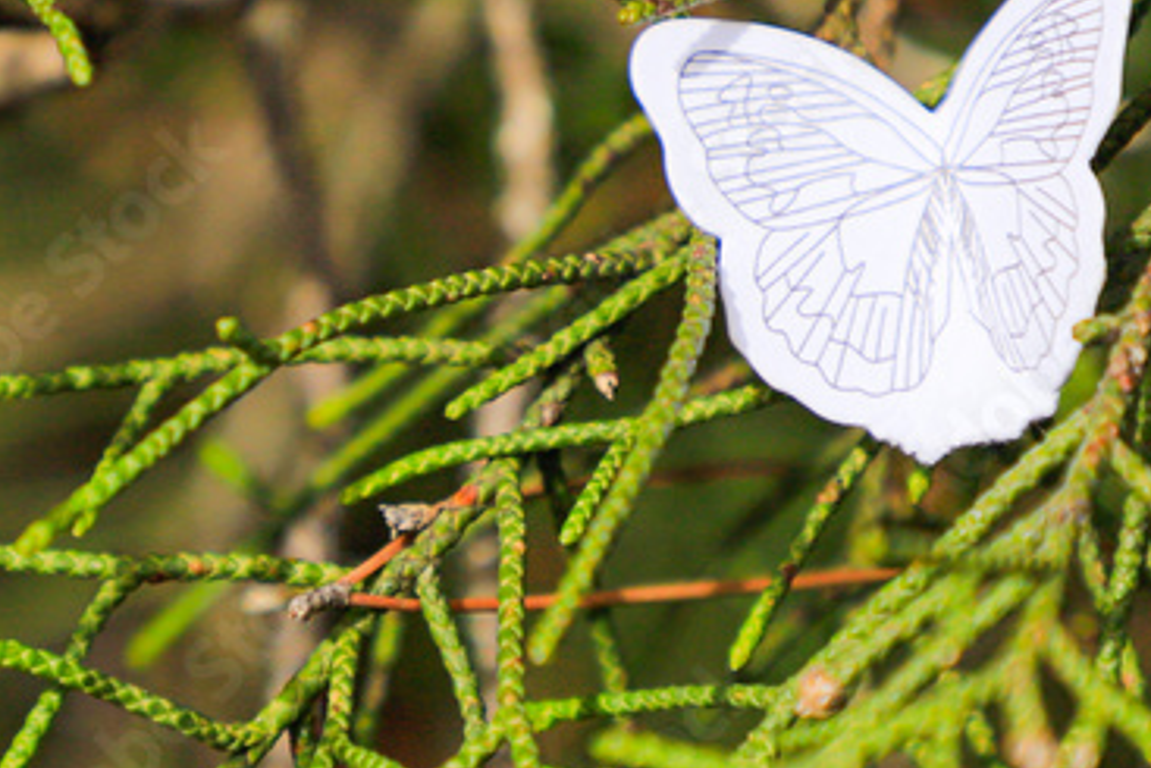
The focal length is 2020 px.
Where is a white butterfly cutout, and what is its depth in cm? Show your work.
Position in the image: (904, 202)
Edge pixels: (672, 195), (1105, 208)
Size in pixels = √((1105 - 672)² + (208 - 195)²) = 433 px
Physical size ≈ 4.2 cm
Depth = focal length × physical size / size in pixels = 2020 × 4.2 / 433 = 19.6 cm
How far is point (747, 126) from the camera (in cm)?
20.3
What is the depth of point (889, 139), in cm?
20.3
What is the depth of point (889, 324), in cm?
19.5
